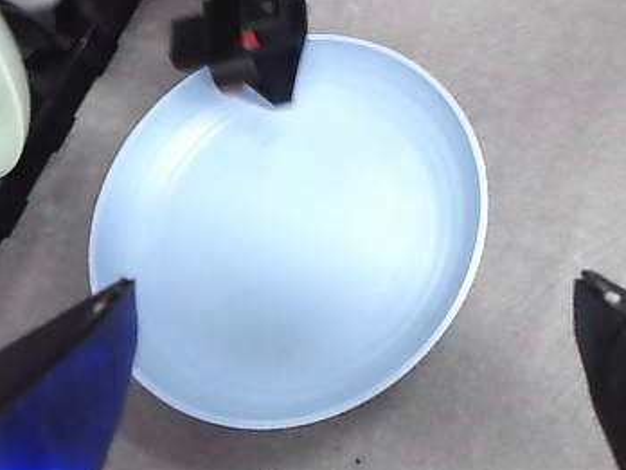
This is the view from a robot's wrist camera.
Compared with the jaws, is the blue plate at (x=297, y=240) on the left or the right?
Left
Given the gripper's current pointing direction, how far ahead of the fingertips is the blue plate at (x=297, y=240)?
0.248m
